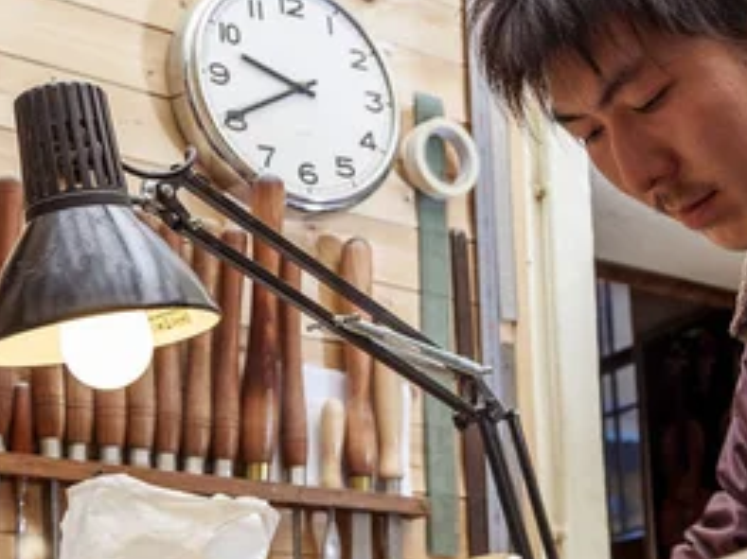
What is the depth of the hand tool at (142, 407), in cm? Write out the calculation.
Edges: (145, 370), (147, 467)
True size across the view ~ 16.6 cm
Size in pixels = sqrt((147 - 145)**2 + (467 - 370)**2) = 97 px
Focal length ~ 1440 px
Depth = focal length * true size / size in pixels = 1440 * 16.6 / 97 = 246.4 cm
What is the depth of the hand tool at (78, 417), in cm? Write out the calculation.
Edges: (80, 382), (79, 461)
True size across the view ~ 13.1 cm
Size in pixels = sqrt((80 - 79)**2 + (461 - 382)**2) = 79 px
Depth = focal length * true size / size in pixels = 1440 * 13.1 / 79 = 238.8 cm
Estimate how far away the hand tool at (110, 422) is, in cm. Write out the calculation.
Edges: (110, 390), (110, 464)
True size across the view ~ 12.5 cm
Size in pixels = 464 - 390 = 74 px
Depth = focal length * true size / size in pixels = 1440 * 12.5 / 74 = 243.2 cm
